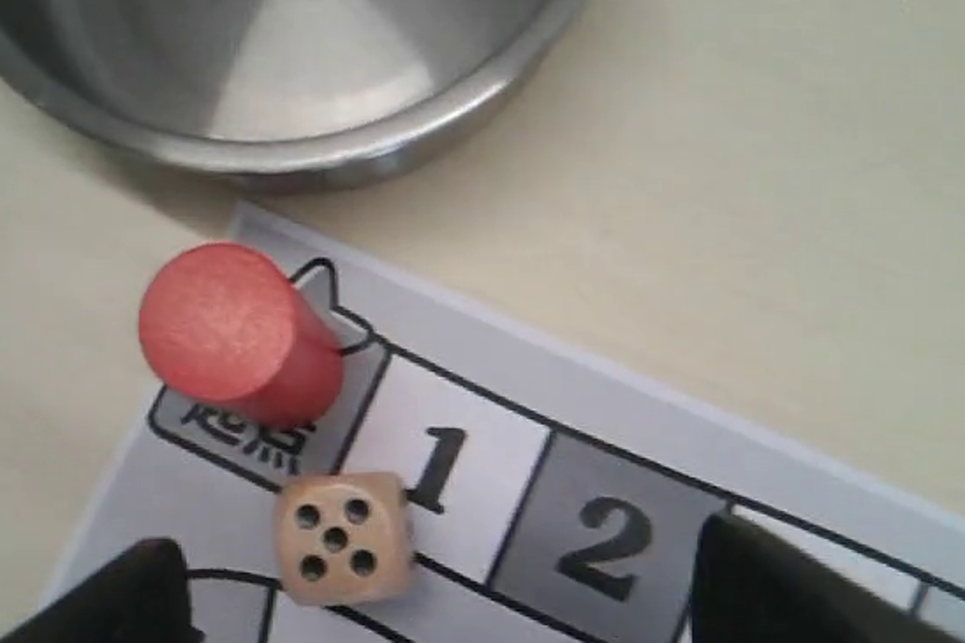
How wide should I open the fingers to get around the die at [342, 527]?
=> 3.0 centimetres
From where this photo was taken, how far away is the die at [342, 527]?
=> 19.5 centimetres
